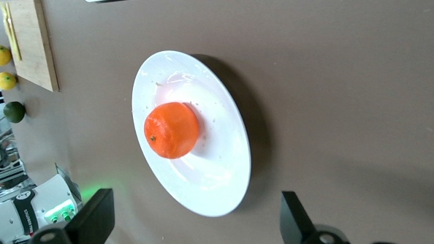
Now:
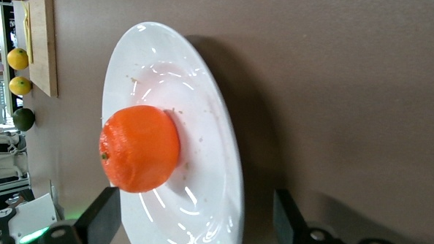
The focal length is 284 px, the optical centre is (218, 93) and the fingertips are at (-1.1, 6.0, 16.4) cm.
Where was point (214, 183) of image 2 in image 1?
[226, 147]
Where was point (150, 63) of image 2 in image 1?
[172, 73]
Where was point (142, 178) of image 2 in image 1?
[180, 149]
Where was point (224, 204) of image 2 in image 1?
[235, 159]
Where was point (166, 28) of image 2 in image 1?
[187, 55]
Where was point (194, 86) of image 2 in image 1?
[207, 88]
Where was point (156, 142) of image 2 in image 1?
[186, 126]
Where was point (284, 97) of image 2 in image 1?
[270, 99]
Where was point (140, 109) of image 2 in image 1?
[171, 106]
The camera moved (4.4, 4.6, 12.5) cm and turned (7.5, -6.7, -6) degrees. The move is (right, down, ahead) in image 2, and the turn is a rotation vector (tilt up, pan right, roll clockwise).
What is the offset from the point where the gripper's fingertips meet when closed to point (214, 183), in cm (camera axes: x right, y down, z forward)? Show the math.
Match in image 1: (226, 147)
Lens distortion: small
With the camera's turn undone = (226, 147) rotated by (-7.5, 6.7, 6) degrees = (252, 190)
Parallax in x = 252 - 214 = 38 px
Pixels from centre = 252 - 218 = 34 px
Depth = (focal length * move right - pixels from centre * move ahead) / parallax = (284 * 4.4 - 34 * 12.5) / 38 = (1249.6 - 425) / 38 = 824.6 / 38 = 21.7 cm
Right of the camera = (x - centre x) * depth / focal length = (214 - 218) * 21.7 / 284 = -0.3 cm
Down from the camera = (y - centre y) * depth / focal length = (183 - 93) * 21.7 / 284 = 6.9 cm
From the fingertips = (right, down, depth) - fingertips = (-0.3, 6.9, 21.7) - (-1.1, 6.0, 16.4) = (0.8, 0.9, 5.3) cm
Between the fingers? no
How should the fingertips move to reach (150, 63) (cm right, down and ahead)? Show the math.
Match in image 1: (172, 73)
Lens distortion: small
With the camera's turn undone = (172, 73) rotated by (-7.5, 6.7, 6) degrees = (206, 107)
Parallax in x = 206 - 150 = 56 px
Pixels from centre = 206 - 218 = -12 px
Depth = (focal length * move right - pixels from centre * move ahead) / parallax = (284 * 4.4 - (-12) * 12.5) / 56 = (1249.6 - (-150)) / 56 = 1399.6 / 56 = 25.0 cm
Right of the camera = (x - centre x) * depth / focal length = (150 - 218) * 25.0 / 284 = -6.0 cm
Down from the camera = (y - centre y) * depth / focal length = (63 - 93) * 25.0 / 284 = -2.6 cm
From the fingertips = (right, down, depth) - fingertips = (-6.0, -2.6, 25.0) - (-1.1, 6.0, 16.4) = (-4.9, -8.6, 8.6) cm
Between the fingers? no
